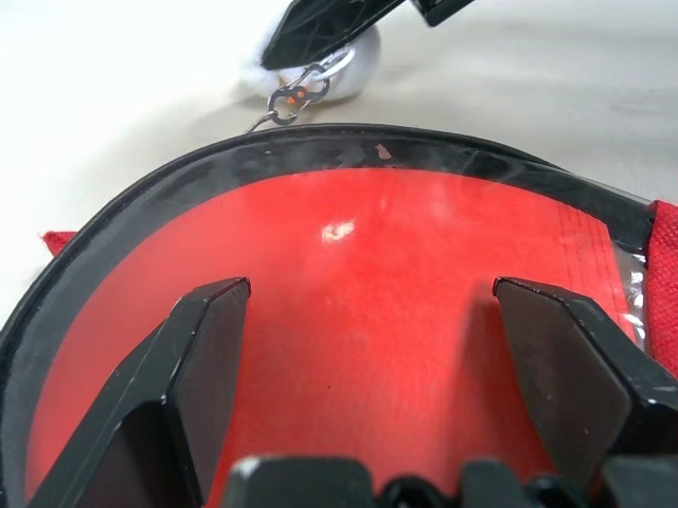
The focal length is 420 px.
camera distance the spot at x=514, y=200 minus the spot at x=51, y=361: 33 millimeters
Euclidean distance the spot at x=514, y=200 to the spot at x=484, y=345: 55 millimeters
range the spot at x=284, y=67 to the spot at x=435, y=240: 101 millimeters
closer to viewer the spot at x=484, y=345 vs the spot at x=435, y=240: The spot at x=484, y=345
